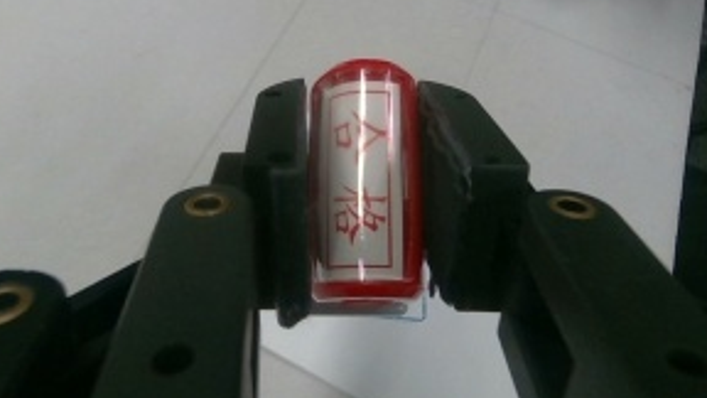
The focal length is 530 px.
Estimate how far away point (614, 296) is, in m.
0.06
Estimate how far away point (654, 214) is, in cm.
23.0
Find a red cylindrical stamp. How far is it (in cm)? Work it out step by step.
Pixel: (364, 183)
Opposite edges: (365, 60), (365, 303)
Size in the image = 303 − 60 = 243 px
Real size ≈ 4.8 cm
Depth = focal length × real size ÷ size in the image = 530 × 4.8 ÷ 243 = 10.5 cm
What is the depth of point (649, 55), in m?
0.27
